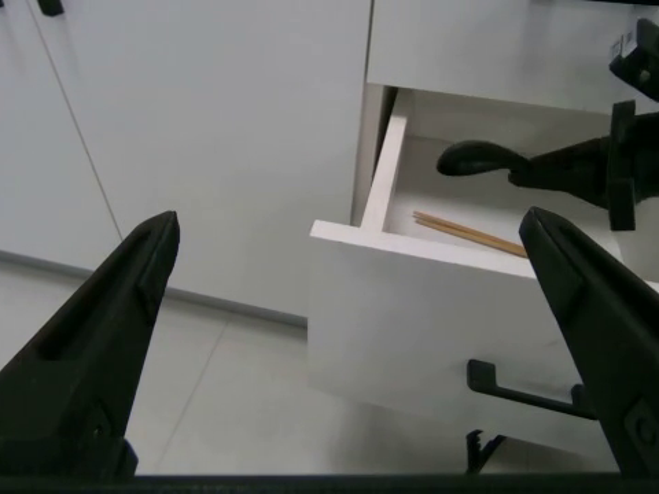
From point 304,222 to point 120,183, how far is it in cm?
28.1

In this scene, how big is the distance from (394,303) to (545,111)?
46.8 centimetres

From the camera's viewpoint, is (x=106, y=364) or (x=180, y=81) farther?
(x=180, y=81)

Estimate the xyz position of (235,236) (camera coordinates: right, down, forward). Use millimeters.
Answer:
(-142, -15, 674)

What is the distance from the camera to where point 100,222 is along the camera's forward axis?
0.725m

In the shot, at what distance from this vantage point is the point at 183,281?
773mm

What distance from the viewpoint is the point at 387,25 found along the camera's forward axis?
44.3cm

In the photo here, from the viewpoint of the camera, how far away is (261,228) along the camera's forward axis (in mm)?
651

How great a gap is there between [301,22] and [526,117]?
1.245 feet

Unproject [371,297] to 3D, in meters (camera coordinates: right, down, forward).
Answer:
(0.031, 0.038, 0.341)

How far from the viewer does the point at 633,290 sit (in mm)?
96

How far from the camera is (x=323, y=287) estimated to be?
1.137 feet

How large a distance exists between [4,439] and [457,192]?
0.617m

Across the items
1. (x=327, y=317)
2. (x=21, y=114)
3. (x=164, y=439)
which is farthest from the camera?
(x=164, y=439)

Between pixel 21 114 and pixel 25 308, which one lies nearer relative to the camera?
pixel 21 114

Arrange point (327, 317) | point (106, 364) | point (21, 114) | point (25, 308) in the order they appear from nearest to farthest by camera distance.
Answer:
point (106, 364)
point (327, 317)
point (21, 114)
point (25, 308)

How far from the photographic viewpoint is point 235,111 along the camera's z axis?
0.540 metres

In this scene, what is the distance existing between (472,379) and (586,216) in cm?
36.9

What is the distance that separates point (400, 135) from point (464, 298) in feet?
0.728

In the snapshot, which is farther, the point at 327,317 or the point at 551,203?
the point at 551,203

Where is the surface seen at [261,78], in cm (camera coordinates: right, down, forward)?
(-7.7, -18.8, 50.5)

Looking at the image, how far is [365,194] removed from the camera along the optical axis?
577mm

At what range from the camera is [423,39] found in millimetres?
444
